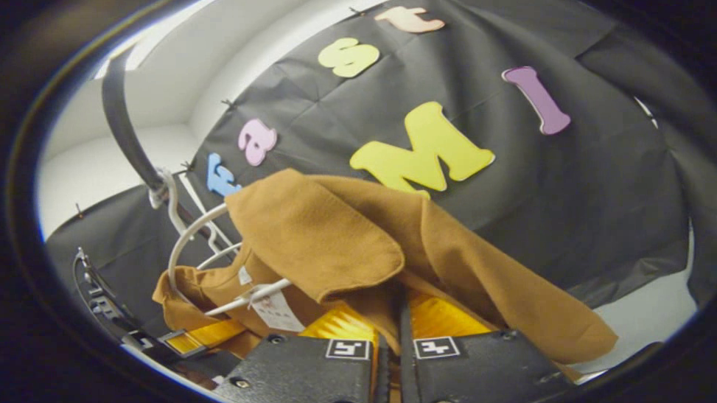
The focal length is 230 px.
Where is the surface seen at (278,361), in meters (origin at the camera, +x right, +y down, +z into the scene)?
(-0.032, 0.063, 0.055)

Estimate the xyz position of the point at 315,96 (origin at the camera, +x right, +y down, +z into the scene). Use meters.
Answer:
(-0.143, -0.371, 0.605)

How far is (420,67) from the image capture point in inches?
18.51

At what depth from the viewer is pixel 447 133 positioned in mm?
539

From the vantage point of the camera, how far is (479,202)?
58.9cm

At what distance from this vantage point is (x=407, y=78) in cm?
49.6

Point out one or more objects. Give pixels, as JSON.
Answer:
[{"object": "white hanger", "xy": [191, 248]}, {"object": "rail", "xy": [125, 134]}]

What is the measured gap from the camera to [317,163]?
0.714 m

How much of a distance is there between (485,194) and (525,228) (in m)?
0.204

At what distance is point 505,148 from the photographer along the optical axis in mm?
493

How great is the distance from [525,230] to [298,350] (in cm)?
74.8

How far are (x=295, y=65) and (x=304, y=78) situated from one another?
8.5 cm

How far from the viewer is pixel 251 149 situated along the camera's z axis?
0.746m

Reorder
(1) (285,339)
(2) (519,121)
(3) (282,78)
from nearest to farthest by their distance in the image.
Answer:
(1) (285,339) → (2) (519,121) → (3) (282,78)

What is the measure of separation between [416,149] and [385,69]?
0.285 meters

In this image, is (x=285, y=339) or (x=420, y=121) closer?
(x=285, y=339)

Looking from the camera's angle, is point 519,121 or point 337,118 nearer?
point 519,121

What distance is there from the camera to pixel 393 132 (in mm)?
588
